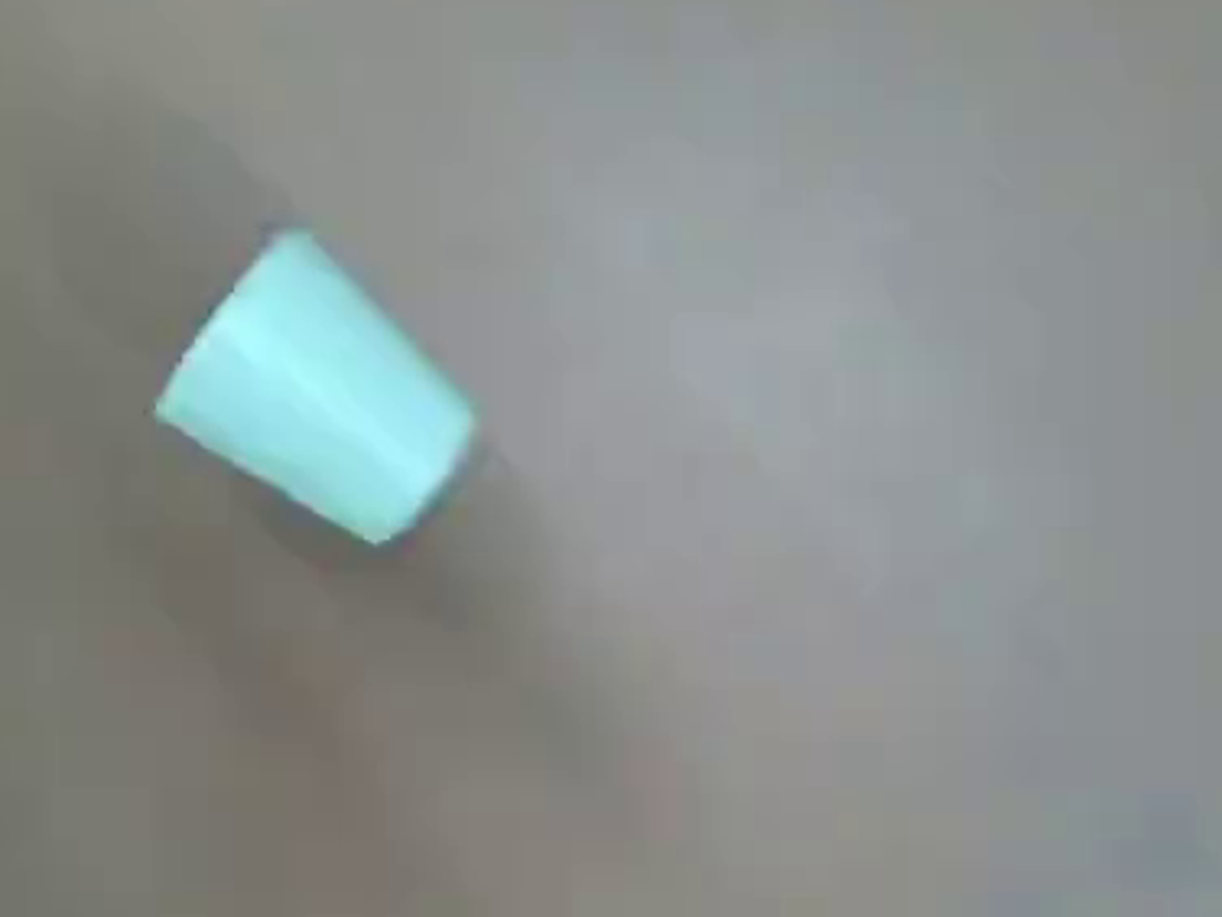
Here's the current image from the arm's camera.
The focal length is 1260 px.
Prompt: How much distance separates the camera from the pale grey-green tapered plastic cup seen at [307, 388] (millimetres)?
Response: Roughly 373 mm

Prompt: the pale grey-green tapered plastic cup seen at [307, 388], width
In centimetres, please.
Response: Roughly 8.5 cm

